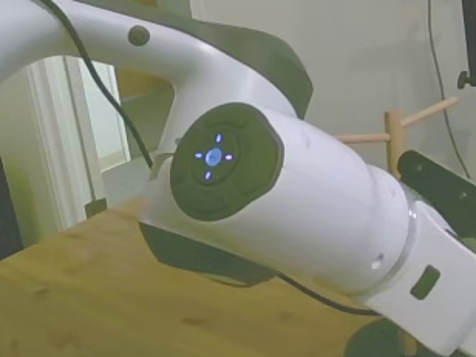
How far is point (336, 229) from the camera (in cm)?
33.2
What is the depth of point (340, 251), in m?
0.342
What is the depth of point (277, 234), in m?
0.319
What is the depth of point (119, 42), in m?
0.405
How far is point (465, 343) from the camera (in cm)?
36.5
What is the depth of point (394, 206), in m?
0.368
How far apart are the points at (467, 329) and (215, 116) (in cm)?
19.4
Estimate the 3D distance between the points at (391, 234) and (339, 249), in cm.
4.2
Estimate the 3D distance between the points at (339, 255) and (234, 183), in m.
0.084
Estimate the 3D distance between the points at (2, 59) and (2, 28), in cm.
1.9
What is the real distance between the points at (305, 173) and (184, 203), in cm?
6.7
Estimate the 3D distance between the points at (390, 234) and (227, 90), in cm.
14.3
